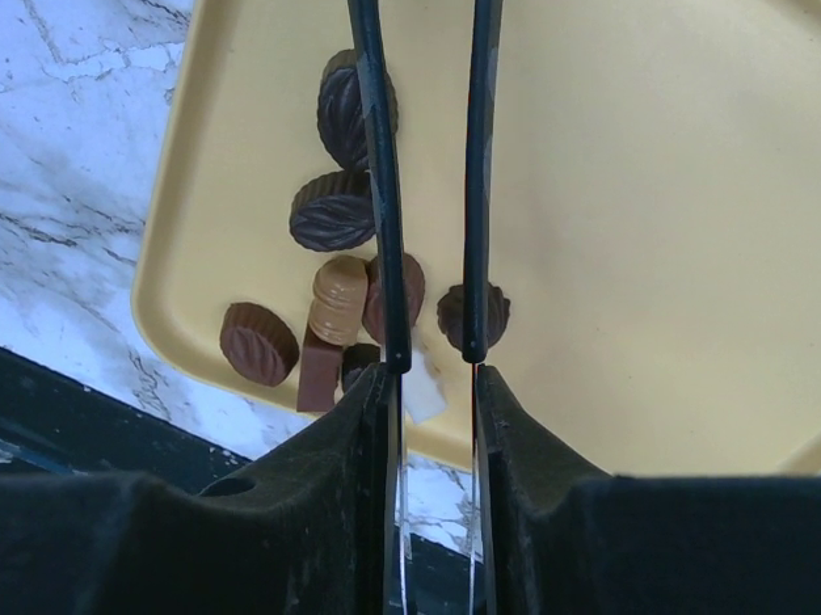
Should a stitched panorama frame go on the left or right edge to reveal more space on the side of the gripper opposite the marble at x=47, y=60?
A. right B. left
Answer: A
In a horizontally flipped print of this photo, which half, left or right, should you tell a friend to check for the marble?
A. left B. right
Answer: B
